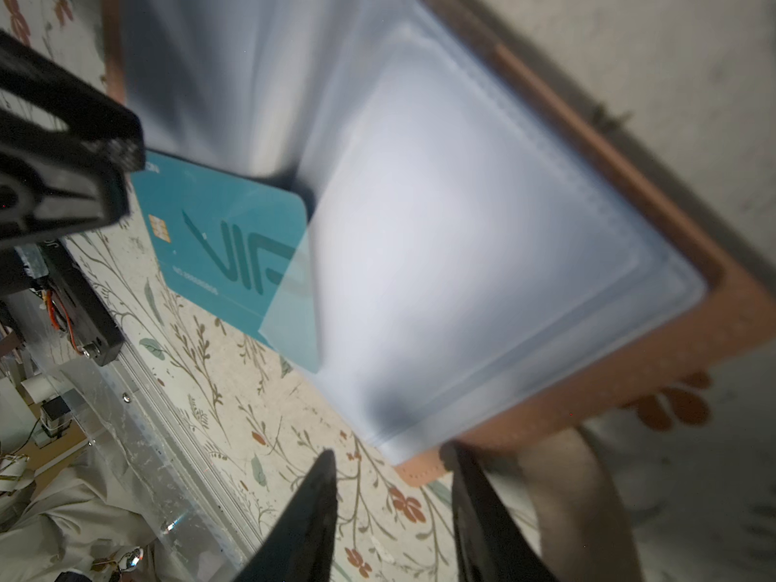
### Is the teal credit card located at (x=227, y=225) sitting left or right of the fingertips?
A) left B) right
A

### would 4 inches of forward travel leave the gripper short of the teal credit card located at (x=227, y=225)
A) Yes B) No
B

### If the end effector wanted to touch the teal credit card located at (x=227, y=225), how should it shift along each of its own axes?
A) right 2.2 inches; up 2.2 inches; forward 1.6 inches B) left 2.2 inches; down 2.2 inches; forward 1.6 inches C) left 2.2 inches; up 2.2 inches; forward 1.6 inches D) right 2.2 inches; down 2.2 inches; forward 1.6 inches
C

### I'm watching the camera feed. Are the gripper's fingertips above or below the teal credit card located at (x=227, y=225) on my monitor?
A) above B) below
B

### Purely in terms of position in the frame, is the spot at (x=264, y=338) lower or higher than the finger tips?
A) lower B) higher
B

